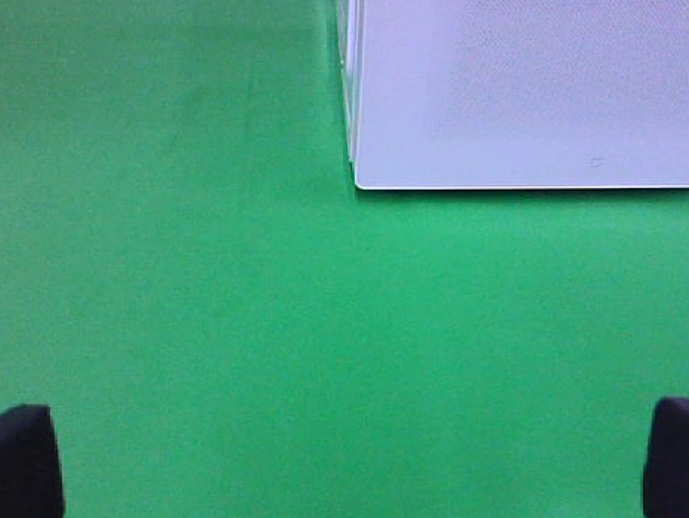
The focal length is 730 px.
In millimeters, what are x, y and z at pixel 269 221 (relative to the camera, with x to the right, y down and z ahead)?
(-54, -27, 528)

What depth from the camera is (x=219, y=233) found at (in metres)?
0.52

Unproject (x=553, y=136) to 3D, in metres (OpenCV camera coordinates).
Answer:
(0.146, -0.085, 0.507)

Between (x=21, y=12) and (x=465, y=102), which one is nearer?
(x=465, y=102)

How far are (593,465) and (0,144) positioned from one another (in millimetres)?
491

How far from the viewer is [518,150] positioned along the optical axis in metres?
0.51

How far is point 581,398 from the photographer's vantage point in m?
0.43

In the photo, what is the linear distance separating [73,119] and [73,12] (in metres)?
0.18

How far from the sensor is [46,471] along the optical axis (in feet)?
0.38

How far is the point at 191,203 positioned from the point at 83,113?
15.0 cm

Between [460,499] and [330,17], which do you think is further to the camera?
[330,17]

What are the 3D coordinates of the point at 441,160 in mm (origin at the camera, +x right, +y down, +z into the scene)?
(69, -70, 516)

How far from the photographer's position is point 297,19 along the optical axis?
2.372ft

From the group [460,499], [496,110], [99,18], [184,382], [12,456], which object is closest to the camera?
[12,456]

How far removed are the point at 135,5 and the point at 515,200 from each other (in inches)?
17.33

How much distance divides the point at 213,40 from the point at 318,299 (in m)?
0.34

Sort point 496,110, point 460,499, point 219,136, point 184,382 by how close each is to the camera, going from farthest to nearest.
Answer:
1. point 219,136
2. point 496,110
3. point 184,382
4. point 460,499

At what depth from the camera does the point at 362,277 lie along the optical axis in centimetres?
49.1

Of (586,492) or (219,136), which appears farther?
(219,136)

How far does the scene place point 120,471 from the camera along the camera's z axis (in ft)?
1.29

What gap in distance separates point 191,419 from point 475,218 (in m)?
0.25

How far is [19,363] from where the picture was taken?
441mm

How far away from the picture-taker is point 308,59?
673mm
